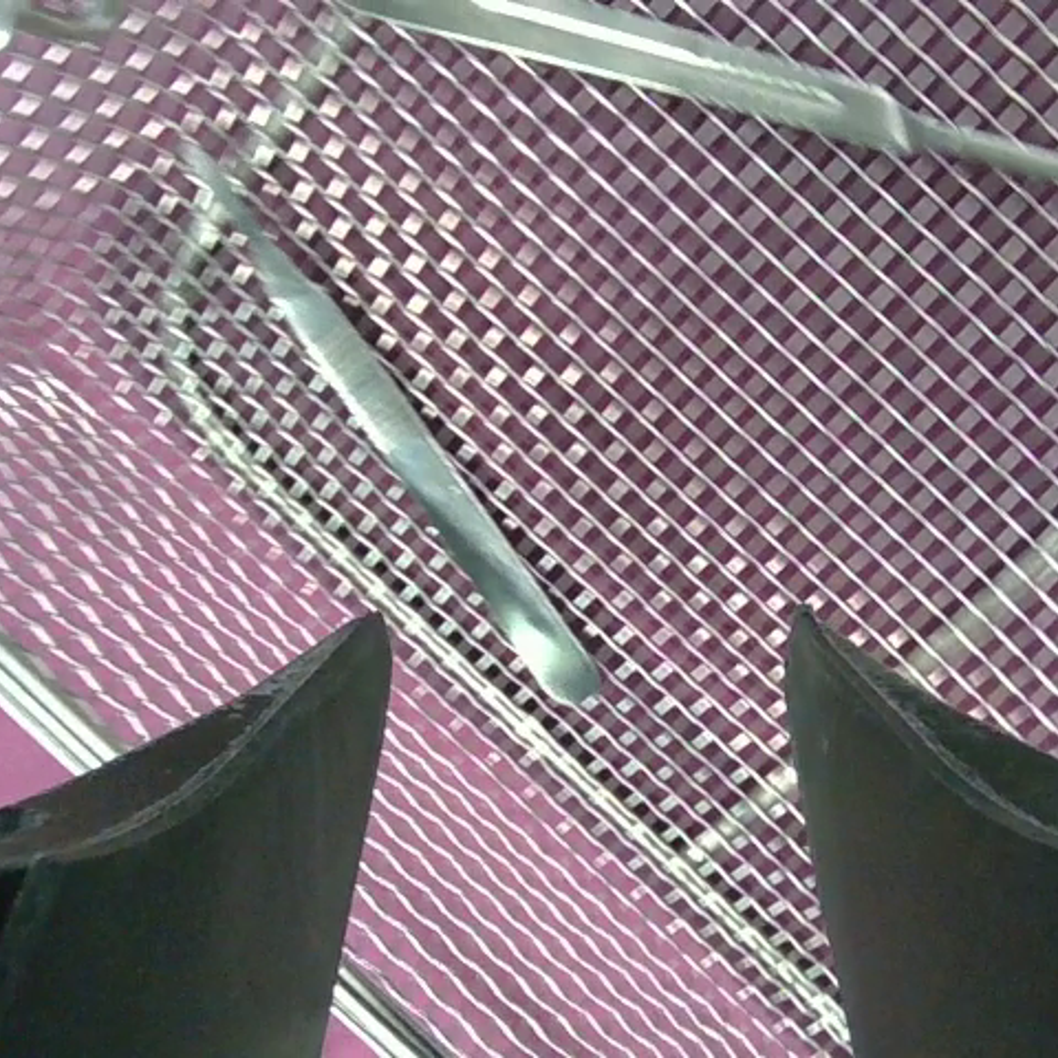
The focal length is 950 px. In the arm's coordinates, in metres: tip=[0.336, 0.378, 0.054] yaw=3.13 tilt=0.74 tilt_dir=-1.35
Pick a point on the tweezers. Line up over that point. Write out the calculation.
Tweezers: at (349, 364)
Going straight down, the gripper lands at: (622, 585)
Offset right in the picture ~ -0.053 m
Offset up in the picture ~ 0.041 m
Picture right, in the arm's axes = (cos(yaw), sin(yaw)) = (cos(3.13), sin(3.13)) = (-1.000, 0.012)
Picture up, in the arm's axes = (-sin(yaw), cos(yaw)) = (-0.012, -1.000)
Move = offset right * picture right + offset up * picture up = -0.053 * (-1.000, 0.012) + 0.041 * (-0.012, -1.000) = (0.053, -0.042) m
Goal = tip + move = (0.336, 0.378) + (0.053, -0.042) = (0.389, 0.336) m
Length of the move = sqrt(0.053**2 + (-0.042)**2) = 0.068 m
Lined up before the move (within 0.02 m)? 0.068 >= 0.02, so no
